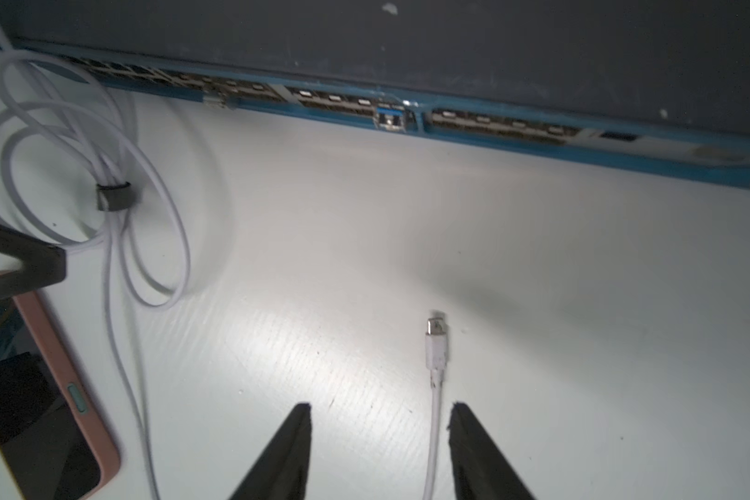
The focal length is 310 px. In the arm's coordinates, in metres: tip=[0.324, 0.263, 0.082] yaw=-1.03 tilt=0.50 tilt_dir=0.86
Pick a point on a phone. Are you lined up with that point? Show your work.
Phone: at (49, 434)
Going straight down, the gripper lands at: (404, 348)
Offset right in the picture: about -0.230 m
Offset up in the picture: about -0.065 m
Picture right, in the arm's axes = (cos(yaw), sin(yaw)) = (cos(-1.03), sin(-1.03)) = (0.515, -0.857)
Picture up, in the arm's axes = (-sin(yaw), cos(yaw)) = (0.857, 0.515)
Move = offset right * picture right + offset up * picture up = -0.230 * (0.515, -0.857) + (-0.065) * (0.857, 0.515) = (-0.174, 0.164) m
Goal = tip + move = (0.324, 0.263) + (-0.174, 0.164) = (0.150, 0.427) m
Length of the move = sqrt((-0.174)^2 + 0.164^2) = 0.239 m
Lined up (within 0.02 m)? 0.239 >= 0.02, so no
